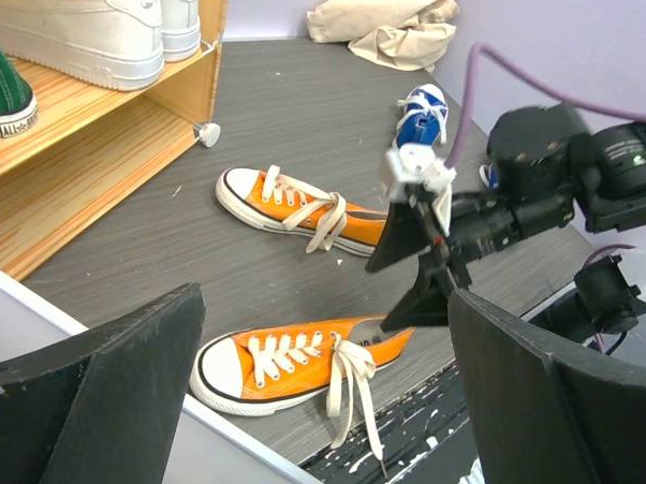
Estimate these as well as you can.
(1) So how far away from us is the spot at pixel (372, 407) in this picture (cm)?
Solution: 48 centimetres
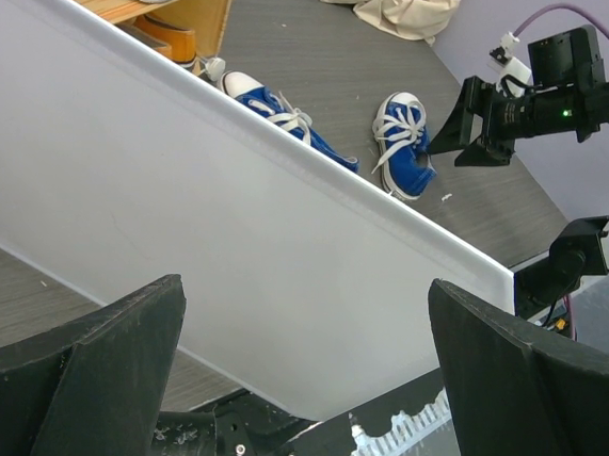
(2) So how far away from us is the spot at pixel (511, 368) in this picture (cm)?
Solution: 9 centimetres
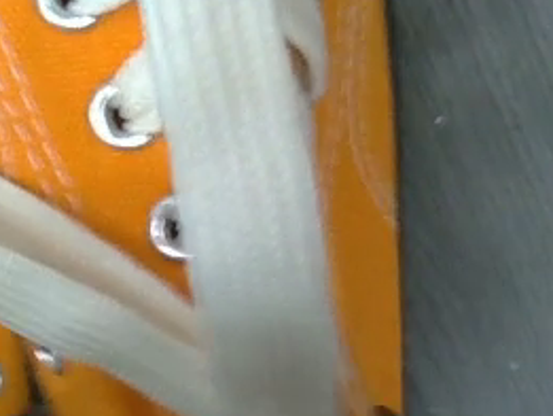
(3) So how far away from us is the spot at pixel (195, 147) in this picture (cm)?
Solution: 10 centimetres
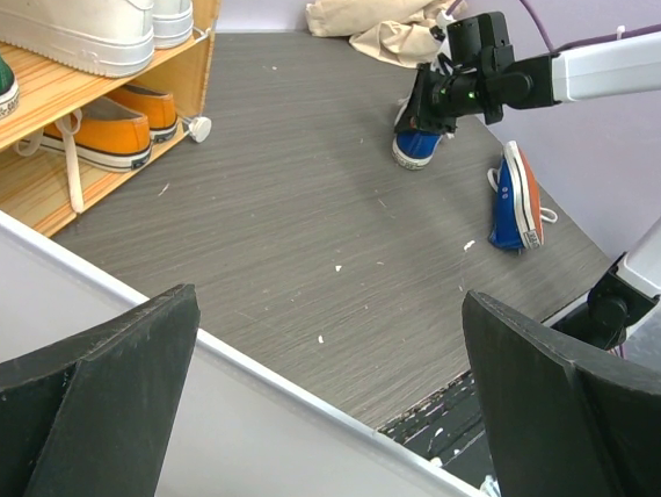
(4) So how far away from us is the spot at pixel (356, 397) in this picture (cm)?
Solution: 50 centimetres
